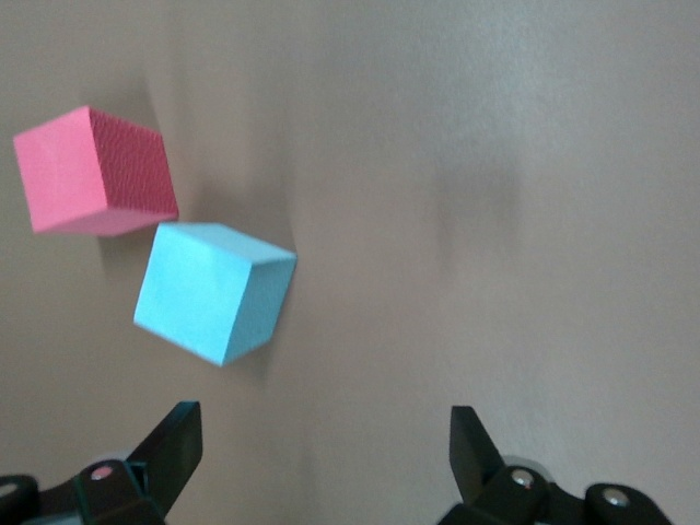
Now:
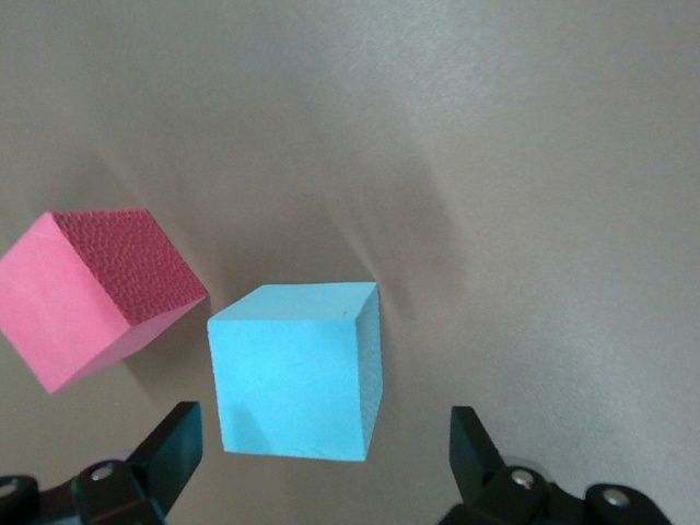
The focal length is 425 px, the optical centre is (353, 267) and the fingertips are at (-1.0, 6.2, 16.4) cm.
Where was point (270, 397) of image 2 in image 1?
[178, 295]
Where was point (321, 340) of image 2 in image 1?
[226, 268]
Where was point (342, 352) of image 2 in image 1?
[236, 283]
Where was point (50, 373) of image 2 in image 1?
[40, 217]
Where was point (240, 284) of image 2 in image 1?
[203, 217]
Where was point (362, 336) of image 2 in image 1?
[258, 280]
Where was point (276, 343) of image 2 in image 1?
[196, 257]
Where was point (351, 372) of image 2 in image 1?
[236, 299]
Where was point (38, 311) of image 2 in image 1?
[52, 171]
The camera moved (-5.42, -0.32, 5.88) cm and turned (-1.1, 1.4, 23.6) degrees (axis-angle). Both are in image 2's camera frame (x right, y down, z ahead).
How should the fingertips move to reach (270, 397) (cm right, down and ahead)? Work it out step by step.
In image 1: (178, 295)
Lens distortion: small
Without the rotation = (178, 295) rotated by (1.1, -1.4, -23.6) degrees = (191, 358)
Parallax in x = 191 - 270 = -79 px
Pixels from centre = 191 - 353 = -162 px
Depth = (focal length * move right - pixels from centre * move ahead) / parallax = (425 * (-5.42) - (-162) * 5.88) / (-79) = (-2303.5 - (-952.56)) / (-79) = -1350.94 / (-79) = 17.1 cm
Right of the camera = (x - centre x) * depth / focal length = (270 - 353) * 17.1 / 425 = -3.3 cm
Down from the camera = (y - centre y) * depth / focal length = (397 - 267) * 17.1 / 425 = 5.2 cm
From the fingertips = (right, down, depth) - fingertips = (-3.3, 5.2, 17.1) - (-1.0, 6.2, 16.4) = (-2.3, -1.0, 0.7) cm
Between the fingers? maybe
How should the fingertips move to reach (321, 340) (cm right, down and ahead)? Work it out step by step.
In image 1: (226, 268)
Lens distortion: small
Without the rotation = (226, 268) rotated by (1.1, -1.4, -23.6) degrees = (224, 313)
Parallax in x = 224 - 321 = -97 px
Pixels from centre = 224 - 353 = -129 px
Depth = (focal length * move right - pixels from centre * move ahead) / parallax = (425 * (-5.42) - (-129) * 5.88) / (-97) = (-2303.5 - (-758.52)) / (-97) = -1544.98 / (-97) = 15.9 cm
Right of the camera = (x - centre x) * depth / focal length = (321 - 353) * 15.9 / 425 = -1.2 cm
Down from the camera = (y - centre y) * depth / focal length = (340 - 267) * 15.9 / 425 = 2.7 cm
From the fingertips = (right, down, depth) - fingertips = (-1.2, 2.7, 15.9) - (-1.0, 6.2, 16.4) = (-0.2, -3.5, -0.5) cm
Between the fingers? no
